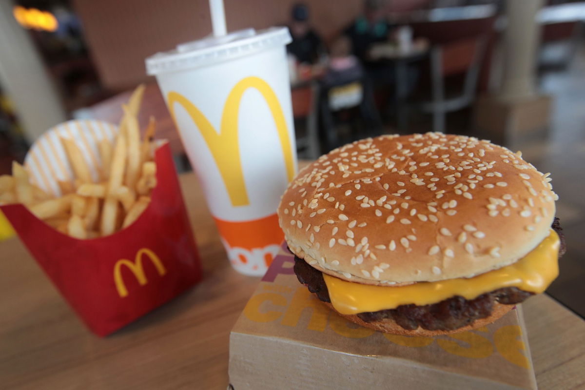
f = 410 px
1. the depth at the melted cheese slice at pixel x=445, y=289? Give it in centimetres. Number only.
16.4
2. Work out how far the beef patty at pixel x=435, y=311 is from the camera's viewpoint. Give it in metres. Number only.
0.167
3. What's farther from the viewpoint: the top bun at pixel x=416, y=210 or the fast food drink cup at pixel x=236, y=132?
fast food drink cup
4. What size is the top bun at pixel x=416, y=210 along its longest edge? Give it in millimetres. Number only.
115
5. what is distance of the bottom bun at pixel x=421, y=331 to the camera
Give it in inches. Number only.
7.0
